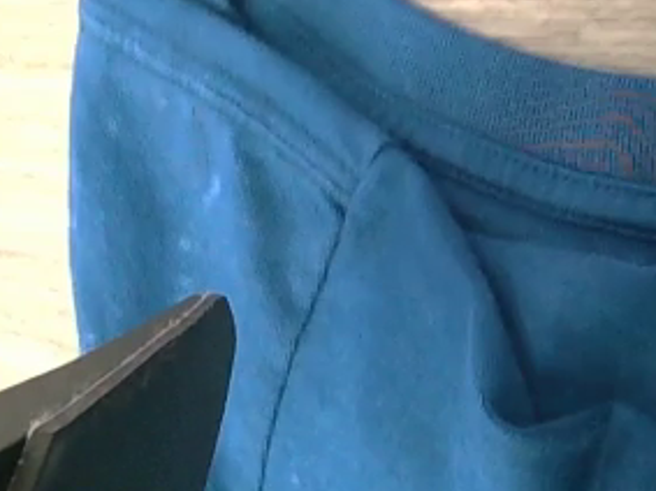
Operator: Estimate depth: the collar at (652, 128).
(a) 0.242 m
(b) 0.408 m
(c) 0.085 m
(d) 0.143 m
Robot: d
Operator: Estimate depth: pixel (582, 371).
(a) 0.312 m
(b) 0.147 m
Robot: b
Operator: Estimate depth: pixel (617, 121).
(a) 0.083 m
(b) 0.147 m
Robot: b
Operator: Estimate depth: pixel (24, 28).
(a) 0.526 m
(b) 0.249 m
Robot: b
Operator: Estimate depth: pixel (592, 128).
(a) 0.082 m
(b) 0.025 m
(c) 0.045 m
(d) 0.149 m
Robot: d
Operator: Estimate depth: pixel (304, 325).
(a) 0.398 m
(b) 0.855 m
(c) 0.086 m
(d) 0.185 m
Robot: d
